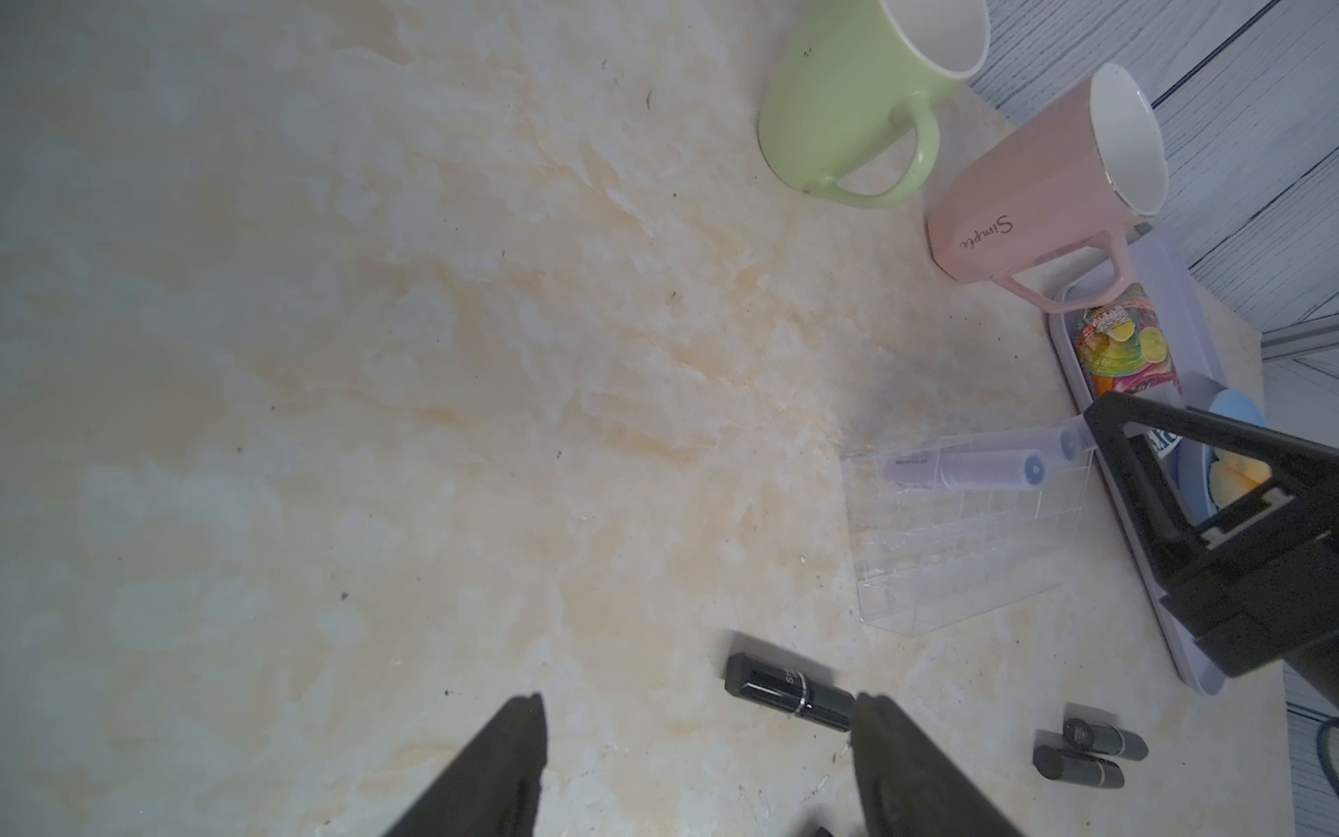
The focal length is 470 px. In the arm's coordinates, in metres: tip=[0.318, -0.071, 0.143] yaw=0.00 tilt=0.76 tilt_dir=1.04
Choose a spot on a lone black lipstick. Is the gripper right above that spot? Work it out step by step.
Lone black lipstick: pixel (789, 692)
Going straight down, the gripper lands at: (560, 611)
Error right in the image ≈ 0.110 m
Error up in the image ≈ -0.041 m
Image right, in the arm's axes = (cos(yaw), sin(yaw)) = (cos(0.00), sin(0.00)) = (1.000, 0.000)
Image up, in the arm's axes = (-sin(yaw), cos(yaw)) = (0.000, 1.000)
Move = error right × image right + error up × image up = 0.110 × (1.000, 0.000) + (-0.041) × (0.000, 1.000) = (0.110, -0.041) m
Goal = tip + move = (0.318, -0.071) + (0.110, -0.041) = (0.428, -0.112) m
Distance to move = √(0.110² + (-0.041)²) = 0.117 m
Lined up (within 0.02 m)? 0.117 ≥ 0.02, so no
